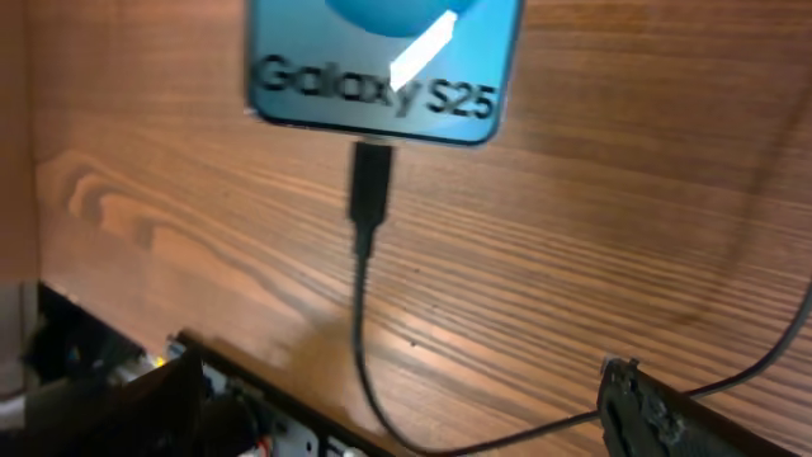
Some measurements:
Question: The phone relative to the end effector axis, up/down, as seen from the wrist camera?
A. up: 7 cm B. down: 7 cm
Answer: A.

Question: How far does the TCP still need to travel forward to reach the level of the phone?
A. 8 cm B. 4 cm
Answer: B.

